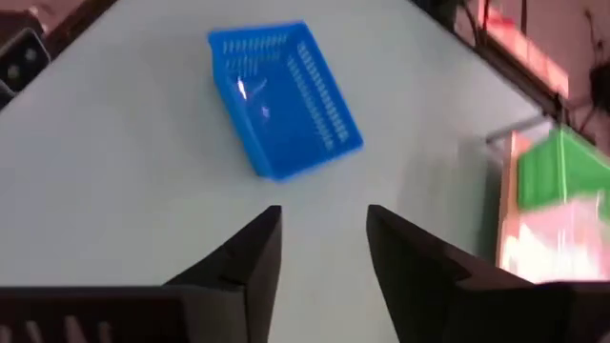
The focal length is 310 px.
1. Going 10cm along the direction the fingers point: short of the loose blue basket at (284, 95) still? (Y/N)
Y
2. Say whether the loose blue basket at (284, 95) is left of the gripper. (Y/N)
Y
